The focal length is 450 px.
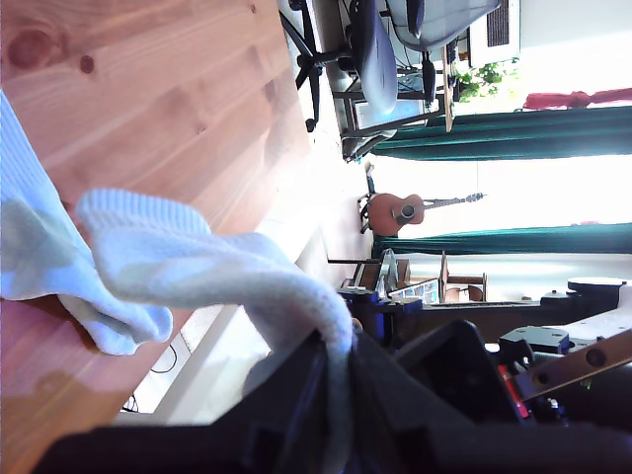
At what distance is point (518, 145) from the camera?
3.272 metres

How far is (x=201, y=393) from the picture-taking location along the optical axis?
408mm

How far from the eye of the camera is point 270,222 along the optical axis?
1.830 feet

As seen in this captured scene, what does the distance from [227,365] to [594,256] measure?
3846 mm

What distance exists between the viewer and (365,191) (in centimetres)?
372.2

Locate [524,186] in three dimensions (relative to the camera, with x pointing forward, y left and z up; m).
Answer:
(3.534, -1.591, 0.444)

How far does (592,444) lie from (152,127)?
1.236 ft

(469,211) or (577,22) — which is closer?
(577,22)

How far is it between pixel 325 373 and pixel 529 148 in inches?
139.82

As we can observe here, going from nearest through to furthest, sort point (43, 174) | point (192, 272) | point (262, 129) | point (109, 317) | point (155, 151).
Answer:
point (192, 272)
point (43, 174)
point (109, 317)
point (155, 151)
point (262, 129)

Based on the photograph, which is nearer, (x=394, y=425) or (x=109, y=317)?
(x=394, y=425)

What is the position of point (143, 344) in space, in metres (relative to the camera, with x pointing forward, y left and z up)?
(0.356, 0.142, -0.081)

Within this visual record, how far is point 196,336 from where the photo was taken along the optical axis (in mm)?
438

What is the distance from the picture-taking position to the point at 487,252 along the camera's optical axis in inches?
150.34

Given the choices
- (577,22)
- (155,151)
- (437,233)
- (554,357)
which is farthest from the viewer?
(437,233)

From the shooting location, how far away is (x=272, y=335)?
0.129m

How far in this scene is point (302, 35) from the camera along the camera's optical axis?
2238 mm

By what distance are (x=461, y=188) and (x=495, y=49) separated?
1183mm

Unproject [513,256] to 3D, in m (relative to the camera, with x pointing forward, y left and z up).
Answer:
(3.778, -1.611, -0.116)

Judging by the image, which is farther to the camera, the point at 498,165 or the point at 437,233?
the point at 437,233

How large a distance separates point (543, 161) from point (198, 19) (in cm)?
349.5

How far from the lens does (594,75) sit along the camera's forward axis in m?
2.907

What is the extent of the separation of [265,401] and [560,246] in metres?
4.014
